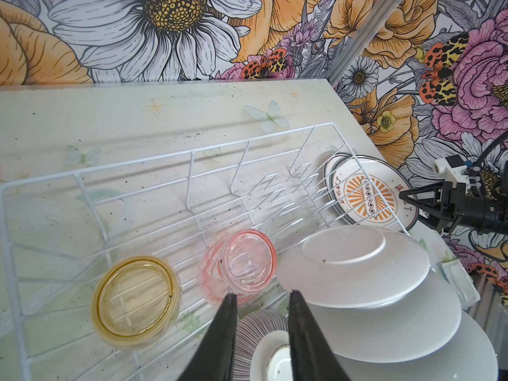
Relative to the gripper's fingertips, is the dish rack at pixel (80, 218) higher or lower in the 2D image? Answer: Higher.
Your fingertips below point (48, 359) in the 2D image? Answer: No.
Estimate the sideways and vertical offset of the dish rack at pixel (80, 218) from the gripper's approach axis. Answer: 9.2 inches left, then 2.9 inches down.
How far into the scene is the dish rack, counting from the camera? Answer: ~10.9 inches.
